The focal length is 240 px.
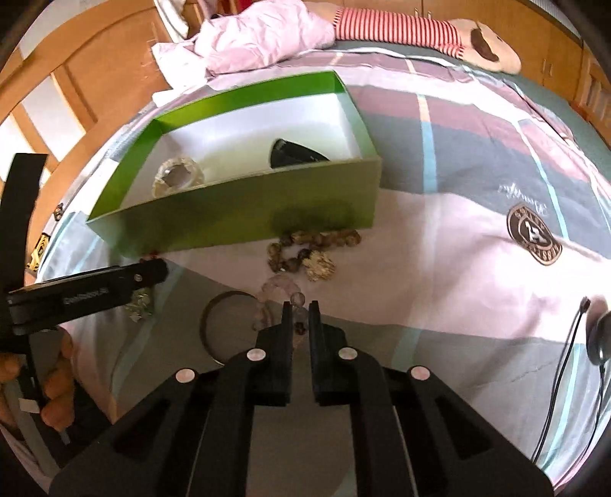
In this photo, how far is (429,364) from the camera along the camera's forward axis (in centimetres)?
12.9

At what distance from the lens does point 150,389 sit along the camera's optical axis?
14.2 cm

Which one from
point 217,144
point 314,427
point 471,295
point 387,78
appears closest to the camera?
point 314,427

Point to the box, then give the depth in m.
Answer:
(237,214), 0.170 m

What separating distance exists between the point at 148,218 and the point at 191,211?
43mm

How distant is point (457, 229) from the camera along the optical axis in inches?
6.94

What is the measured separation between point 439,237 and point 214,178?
0.814 ft

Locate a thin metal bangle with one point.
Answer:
[214,324]

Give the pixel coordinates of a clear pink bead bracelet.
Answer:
(280, 292)

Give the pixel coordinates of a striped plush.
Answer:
(420, 32)

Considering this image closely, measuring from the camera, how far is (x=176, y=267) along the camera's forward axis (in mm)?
202

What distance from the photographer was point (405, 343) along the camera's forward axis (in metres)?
0.140

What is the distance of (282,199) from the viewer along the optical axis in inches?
6.28

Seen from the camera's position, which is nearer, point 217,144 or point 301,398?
point 301,398

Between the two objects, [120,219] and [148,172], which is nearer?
[120,219]

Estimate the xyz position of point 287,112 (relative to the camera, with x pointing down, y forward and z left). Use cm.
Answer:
(-18.8, 28.5, 1.9)

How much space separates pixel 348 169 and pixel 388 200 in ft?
0.273

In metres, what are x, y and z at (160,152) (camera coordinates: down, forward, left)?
(-0.148, 0.291, 0.215)

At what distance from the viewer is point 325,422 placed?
12.2cm

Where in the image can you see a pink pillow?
(263, 38)

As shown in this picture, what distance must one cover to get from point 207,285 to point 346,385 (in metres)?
0.154

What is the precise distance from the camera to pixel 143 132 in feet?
0.809

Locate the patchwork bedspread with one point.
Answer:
[458,268]
